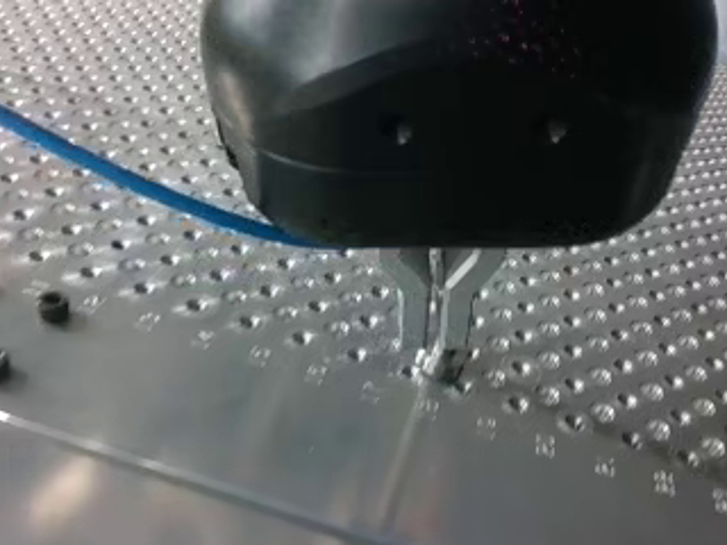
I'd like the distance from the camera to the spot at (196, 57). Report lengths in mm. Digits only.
445

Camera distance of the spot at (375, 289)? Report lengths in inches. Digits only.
11.1

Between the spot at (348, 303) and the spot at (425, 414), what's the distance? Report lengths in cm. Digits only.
6.2

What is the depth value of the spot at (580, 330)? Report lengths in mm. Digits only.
284

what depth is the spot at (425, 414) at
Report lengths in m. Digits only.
0.227

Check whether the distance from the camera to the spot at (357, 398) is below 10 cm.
no

